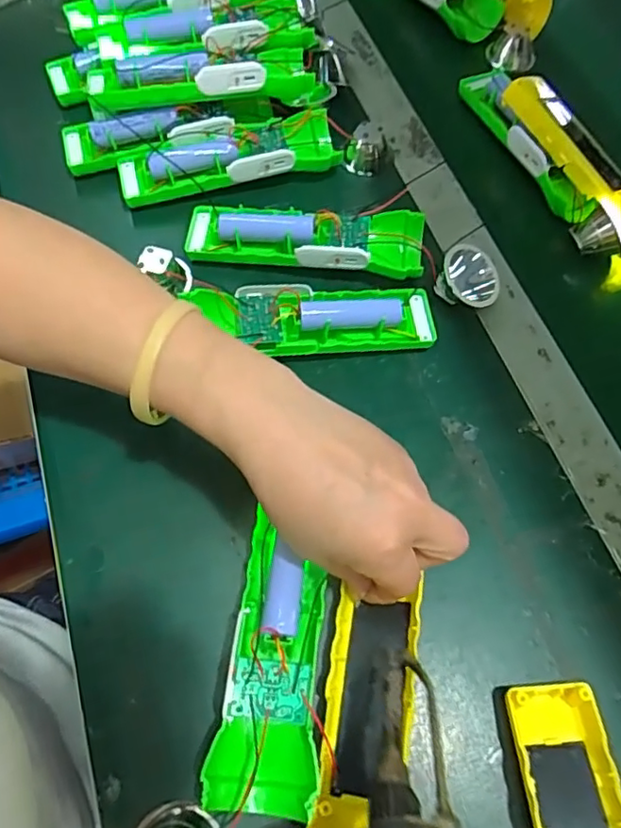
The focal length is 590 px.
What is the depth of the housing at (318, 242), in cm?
41.2
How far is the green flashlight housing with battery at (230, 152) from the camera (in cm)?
44.3
